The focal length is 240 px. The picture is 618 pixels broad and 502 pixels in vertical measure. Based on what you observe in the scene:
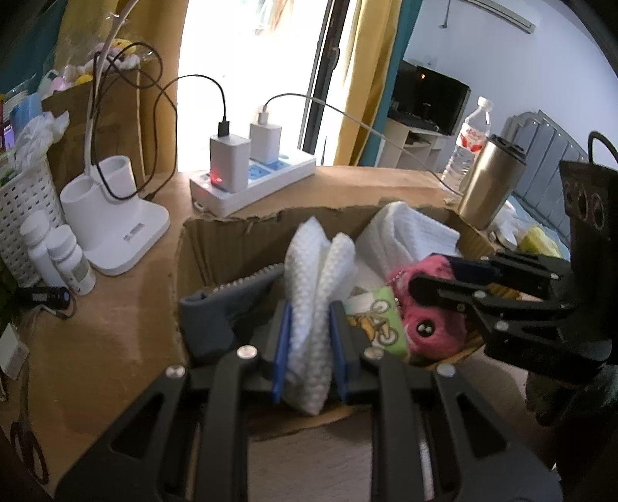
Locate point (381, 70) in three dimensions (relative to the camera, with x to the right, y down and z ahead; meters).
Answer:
(0.301, -0.729, 0.722)

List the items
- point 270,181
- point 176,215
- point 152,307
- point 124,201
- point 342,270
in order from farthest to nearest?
point 270,181 → point 176,215 → point 124,201 → point 152,307 → point 342,270

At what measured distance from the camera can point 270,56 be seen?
110.1 cm

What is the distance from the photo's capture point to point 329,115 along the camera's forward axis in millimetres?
1049

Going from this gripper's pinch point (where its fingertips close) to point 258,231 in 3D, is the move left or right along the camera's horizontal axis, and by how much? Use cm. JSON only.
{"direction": "left", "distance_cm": 3.3}

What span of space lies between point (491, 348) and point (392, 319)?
0.185 ft

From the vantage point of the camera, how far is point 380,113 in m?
0.890

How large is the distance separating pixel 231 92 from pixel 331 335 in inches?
66.78

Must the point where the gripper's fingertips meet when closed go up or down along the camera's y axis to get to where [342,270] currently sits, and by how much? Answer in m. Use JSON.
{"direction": "up", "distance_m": 0.023}

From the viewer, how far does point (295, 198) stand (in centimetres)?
30.3

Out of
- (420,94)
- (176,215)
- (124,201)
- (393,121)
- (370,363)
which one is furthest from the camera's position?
(420,94)

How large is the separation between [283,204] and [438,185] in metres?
0.360

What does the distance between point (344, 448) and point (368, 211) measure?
0.175 meters

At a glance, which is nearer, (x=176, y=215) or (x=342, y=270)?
(x=342, y=270)

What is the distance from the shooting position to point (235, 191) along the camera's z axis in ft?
0.790

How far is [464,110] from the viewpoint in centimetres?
135.6

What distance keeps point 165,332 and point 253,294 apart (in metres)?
0.092

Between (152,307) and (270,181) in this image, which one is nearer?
(152,307)

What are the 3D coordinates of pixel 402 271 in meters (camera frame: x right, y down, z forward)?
(0.067, 0.015, 0.158)

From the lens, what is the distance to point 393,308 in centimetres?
12.0

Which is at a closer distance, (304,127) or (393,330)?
(393,330)

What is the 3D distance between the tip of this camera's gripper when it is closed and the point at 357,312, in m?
0.028

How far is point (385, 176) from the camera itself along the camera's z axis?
414 millimetres

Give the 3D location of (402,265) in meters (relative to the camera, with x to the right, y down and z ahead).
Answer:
(0.071, 0.011, 0.167)

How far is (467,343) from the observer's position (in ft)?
0.388

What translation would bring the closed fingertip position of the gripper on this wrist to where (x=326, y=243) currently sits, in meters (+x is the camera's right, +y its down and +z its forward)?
(0.012, -0.039, 0.021)

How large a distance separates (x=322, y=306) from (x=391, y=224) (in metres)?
0.094
